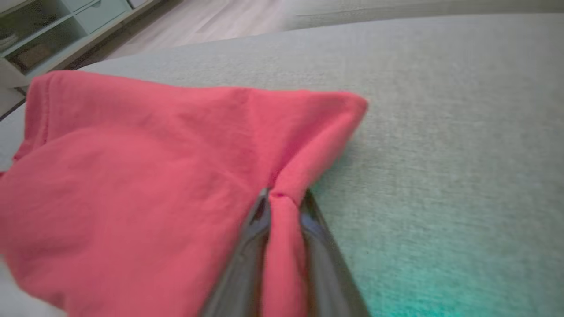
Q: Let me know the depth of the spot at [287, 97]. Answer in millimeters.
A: That's 112 millimeters.
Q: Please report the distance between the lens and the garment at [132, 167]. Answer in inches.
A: Maybe 4.3 inches.
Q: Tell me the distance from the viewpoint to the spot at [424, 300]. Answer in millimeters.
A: 70 millimeters, roughly.
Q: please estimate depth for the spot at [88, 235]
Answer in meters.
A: The spot at [88, 235] sits about 0.098 meters away.
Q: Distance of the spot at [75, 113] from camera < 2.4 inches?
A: nope
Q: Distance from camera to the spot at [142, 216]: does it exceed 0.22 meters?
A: nope
